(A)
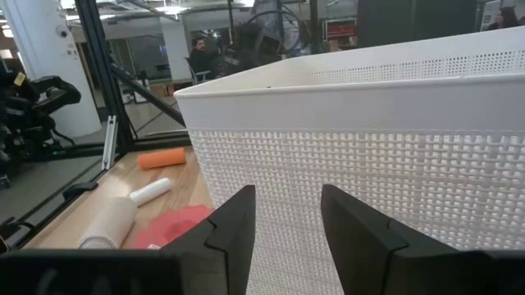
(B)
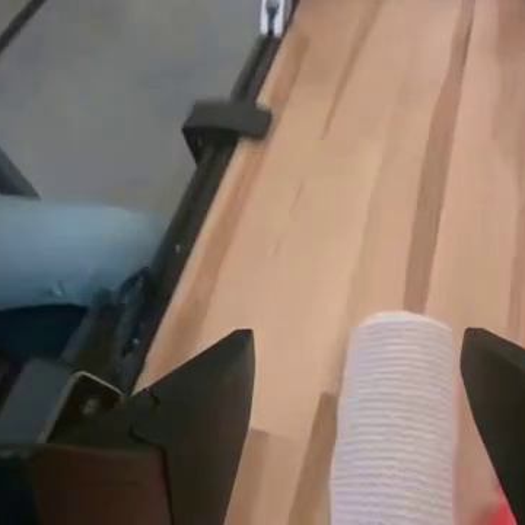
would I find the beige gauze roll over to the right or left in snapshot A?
Left.
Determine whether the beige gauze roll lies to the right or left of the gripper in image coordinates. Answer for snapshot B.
Right.
